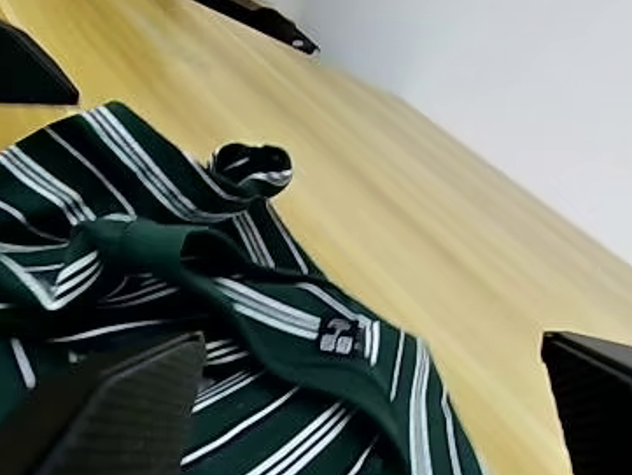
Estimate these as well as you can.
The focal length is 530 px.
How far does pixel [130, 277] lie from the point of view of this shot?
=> ~18.4 cm
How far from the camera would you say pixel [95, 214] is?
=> ~22.9 cm
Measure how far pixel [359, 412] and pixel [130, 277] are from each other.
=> ~9.3 cm
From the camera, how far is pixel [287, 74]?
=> ~73.9 cm
